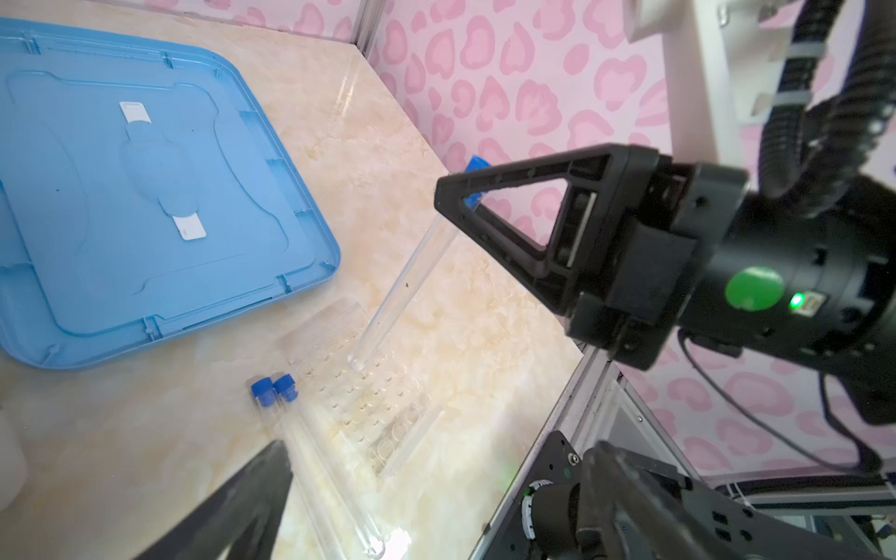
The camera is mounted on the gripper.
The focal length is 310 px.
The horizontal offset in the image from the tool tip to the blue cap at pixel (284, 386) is 12.8 cm left.
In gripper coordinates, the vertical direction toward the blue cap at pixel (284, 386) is down.
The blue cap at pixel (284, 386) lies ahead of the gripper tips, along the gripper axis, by 14.4 cm.
